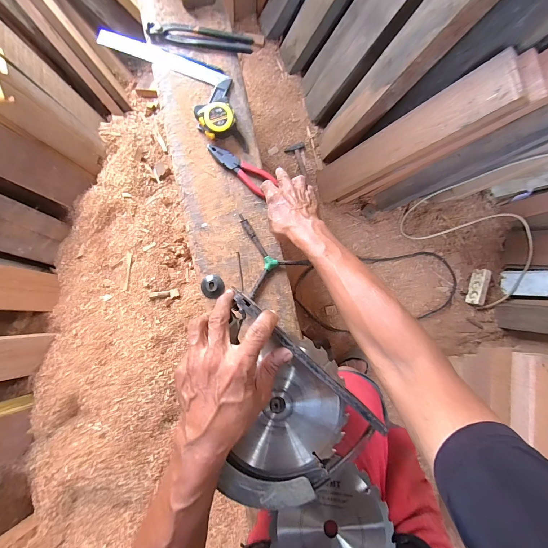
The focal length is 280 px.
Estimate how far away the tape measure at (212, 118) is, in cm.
55.0
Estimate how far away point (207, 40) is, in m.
0.577
